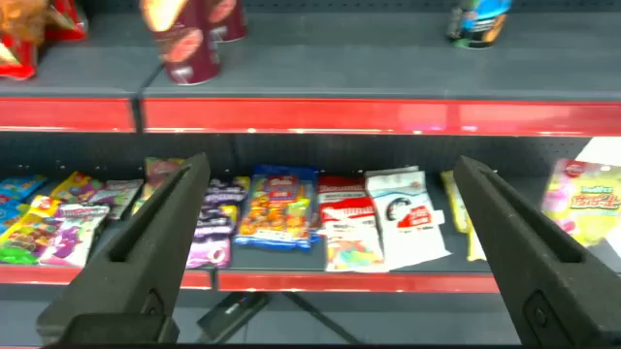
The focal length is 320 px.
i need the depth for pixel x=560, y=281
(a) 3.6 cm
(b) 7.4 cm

b

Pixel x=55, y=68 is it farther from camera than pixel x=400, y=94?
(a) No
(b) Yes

b

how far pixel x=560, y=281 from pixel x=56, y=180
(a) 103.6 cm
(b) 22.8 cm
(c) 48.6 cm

a

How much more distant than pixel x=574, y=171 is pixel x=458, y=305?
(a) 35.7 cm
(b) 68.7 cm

a

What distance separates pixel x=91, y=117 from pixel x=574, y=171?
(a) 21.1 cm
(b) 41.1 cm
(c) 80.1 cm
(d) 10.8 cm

c

